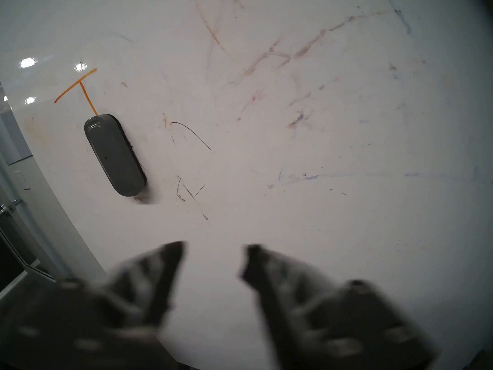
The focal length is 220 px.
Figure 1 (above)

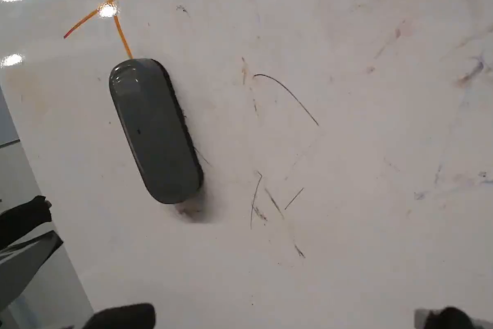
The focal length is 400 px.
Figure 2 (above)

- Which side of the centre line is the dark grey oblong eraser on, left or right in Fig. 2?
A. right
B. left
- B
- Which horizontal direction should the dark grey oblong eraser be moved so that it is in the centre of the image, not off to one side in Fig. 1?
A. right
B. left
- A
